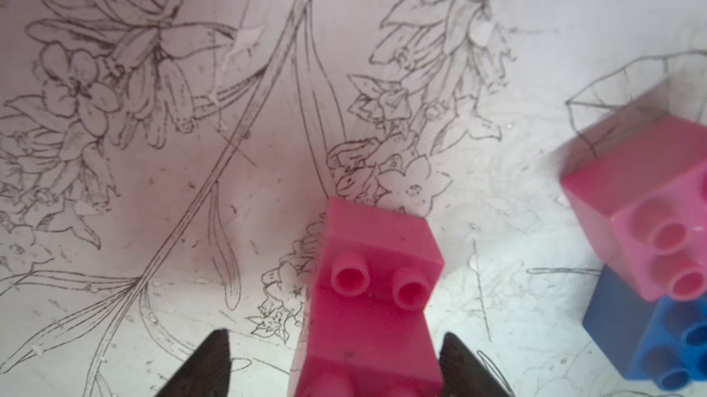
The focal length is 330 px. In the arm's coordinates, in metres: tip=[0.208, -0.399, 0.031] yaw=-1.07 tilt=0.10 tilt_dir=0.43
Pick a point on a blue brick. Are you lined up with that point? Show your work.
Blue brick: at (670, 342)
Going straight down, the gripper lands at: (336, 350)
Offset right in the image ≈ 0.095 m
Offset up in the image ≈ 0.004 m
Image right, in the arm's axes = (cos(yaw), sin(yaw)) = (cos(-1.07), sin(-1.07)) = (0.480, -0.877)
Image up, in the arm's axes = (-sin(yaw), cos(yaw)) = (0.877, 0.480)
Move = offset right · image right + offset up · image up = 0.095 · (0.480, -0.877) + 0.004 · (0.877, 0.480) = (0.049, -0.081) m
New position = tip + move = (0.208, -0.399) + (0.049, -0.081) = (0.257, -0.480) m
Length of the move = √(0.049² + (-0.081)²) = 0.095 m
Lined up (within 0.02 m)? 0.095 ≥ 0.02, so no
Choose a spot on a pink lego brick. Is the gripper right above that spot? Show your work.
Pink lego brick: at (670, 200)
Going straight down, the gripper lands at: (336, 350)
Offset right in the image ≈ 0.078 m
Offset up in the image ≈ 0.047 m
Image right, in the arm's axes = (cos(yaw), sin(yaw)) = (cos(-1.07), sin(-1.07)) = (0.480, -0.877)
Image up, in the arm's axes = (-sin(yaw), cos(yaw)) = (0.877, 0.480)
Move = offset right · image right + offset up · image up = 0.078 · (0.480, -0.877) + 0.047 · (0.877, 0.480) = (0.079, -0.046) m
New position = tip + move = (0.208, -0.399) + (0.079, -0.046) = (0.287, -0.445) m
Length of the move = √(0.079² + (-0.046)²) = 0.091 m
Lined up (within 0.02 m)? 0.091 ≥ 0.02, so no
